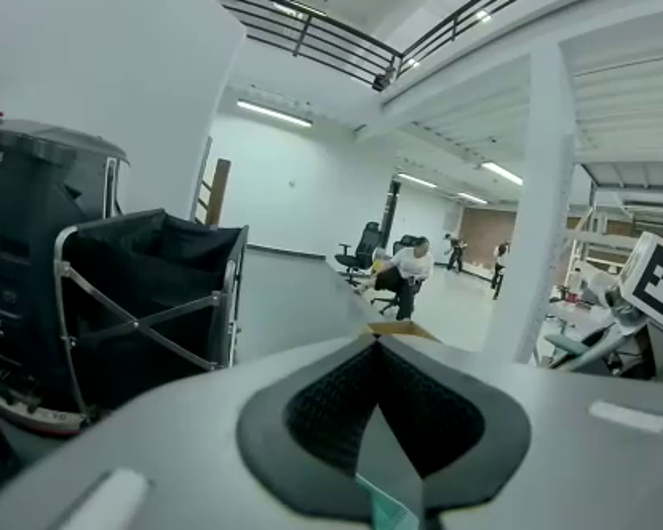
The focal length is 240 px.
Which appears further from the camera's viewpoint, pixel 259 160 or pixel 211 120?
pixel 259 160

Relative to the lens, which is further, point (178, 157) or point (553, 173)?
point (178, 157)

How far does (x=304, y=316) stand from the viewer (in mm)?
2233

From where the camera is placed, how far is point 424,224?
16.663 feet

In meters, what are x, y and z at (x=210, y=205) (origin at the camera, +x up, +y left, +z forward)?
(0.647, 1.426, 2.671)

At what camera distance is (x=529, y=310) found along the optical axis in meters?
1.020

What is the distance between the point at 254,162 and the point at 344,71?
208.1 cm

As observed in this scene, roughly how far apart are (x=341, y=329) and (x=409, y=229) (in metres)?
3.598

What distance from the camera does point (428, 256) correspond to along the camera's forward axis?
3.176 metres

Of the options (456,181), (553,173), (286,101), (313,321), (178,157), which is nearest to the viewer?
(553,173)

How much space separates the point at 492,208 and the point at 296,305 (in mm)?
4671

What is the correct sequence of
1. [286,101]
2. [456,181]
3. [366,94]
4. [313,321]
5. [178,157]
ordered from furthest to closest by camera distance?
1. [456,181]
2. [286,101]
3. [366,94]
4. [313,321]
5. [178,157]

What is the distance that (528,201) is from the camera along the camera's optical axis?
102.4 cm

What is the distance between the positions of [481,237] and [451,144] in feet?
8.065

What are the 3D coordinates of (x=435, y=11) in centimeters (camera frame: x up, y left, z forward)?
(473.5, -177.2, 271.1)

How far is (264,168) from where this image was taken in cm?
391.3

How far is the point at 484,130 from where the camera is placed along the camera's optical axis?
2.603 metres

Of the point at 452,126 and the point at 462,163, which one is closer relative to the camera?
the point at 452,126

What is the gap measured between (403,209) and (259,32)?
163.18 inches

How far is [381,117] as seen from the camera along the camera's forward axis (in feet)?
9.504

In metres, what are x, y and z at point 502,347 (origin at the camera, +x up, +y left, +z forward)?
(-0.511, -0.938, 1.157)

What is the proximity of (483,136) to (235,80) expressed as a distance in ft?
12.370

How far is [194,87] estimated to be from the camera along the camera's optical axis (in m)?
1.114
